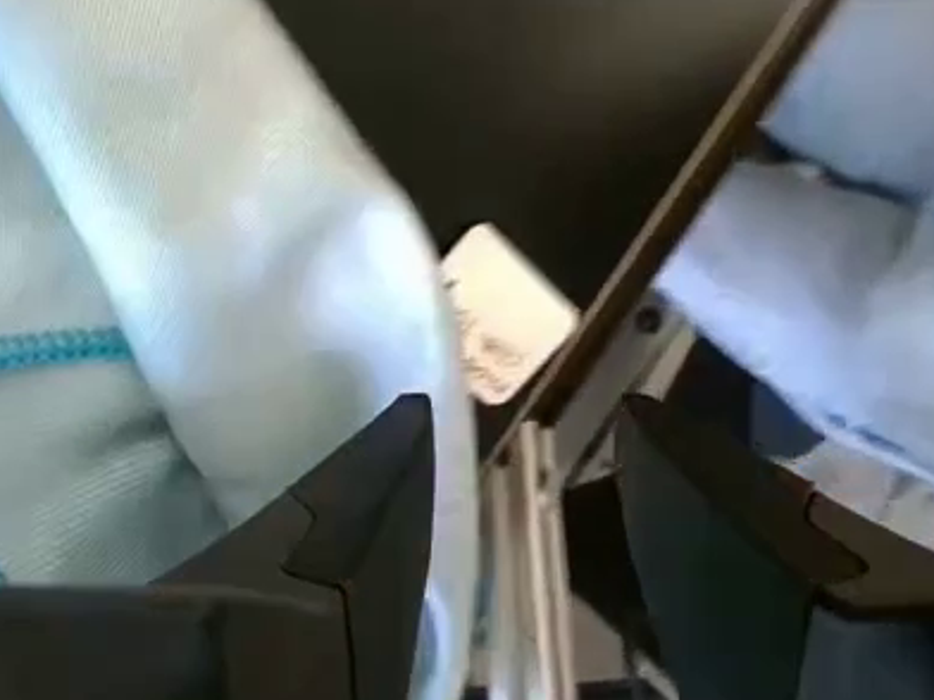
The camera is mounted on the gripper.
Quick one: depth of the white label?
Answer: 22.3 centimetres
